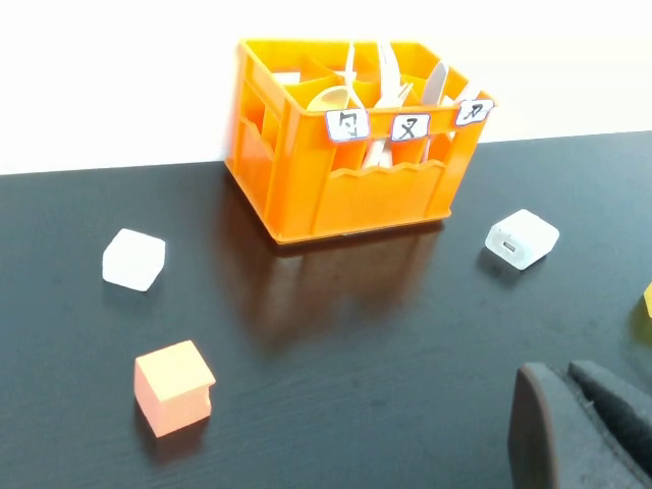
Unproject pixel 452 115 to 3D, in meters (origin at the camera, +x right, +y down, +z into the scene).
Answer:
(0.112, -0.119, 0.532)

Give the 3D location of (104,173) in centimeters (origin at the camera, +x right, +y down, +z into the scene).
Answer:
(-21.1, -7.7, 59.8)

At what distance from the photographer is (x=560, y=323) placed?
0.559 meters

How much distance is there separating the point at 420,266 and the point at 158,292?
24.3cm

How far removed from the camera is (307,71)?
0.591 meters

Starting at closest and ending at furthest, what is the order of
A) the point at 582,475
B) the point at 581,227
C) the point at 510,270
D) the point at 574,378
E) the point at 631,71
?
the point at 582,475 < the point at 574,378 < the point at 510,270 < the point at 581,227 < the point at 631,71

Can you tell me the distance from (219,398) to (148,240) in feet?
0.476

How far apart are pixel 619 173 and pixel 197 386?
68.3 centimetres

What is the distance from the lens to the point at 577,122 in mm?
872

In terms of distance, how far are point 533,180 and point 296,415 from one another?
48.8cm

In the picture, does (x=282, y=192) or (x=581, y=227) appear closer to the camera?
(x=282, y=192)

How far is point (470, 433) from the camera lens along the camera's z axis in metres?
0.442

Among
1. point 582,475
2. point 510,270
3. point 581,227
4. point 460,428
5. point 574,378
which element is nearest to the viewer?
point 582,475

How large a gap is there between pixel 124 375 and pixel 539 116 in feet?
2.123

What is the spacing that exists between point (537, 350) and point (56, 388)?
374 mm

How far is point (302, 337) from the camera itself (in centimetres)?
48.1

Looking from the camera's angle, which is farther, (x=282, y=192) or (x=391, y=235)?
(x=391, y=235)

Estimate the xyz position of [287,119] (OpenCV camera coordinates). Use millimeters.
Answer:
(-28, -108, 495)

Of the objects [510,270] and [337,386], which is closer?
[337,386]

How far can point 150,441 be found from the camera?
15.18 inches

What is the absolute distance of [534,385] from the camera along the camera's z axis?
0.102 metres

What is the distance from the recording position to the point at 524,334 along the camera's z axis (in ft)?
1.763

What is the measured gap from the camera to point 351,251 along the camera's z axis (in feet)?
1.911
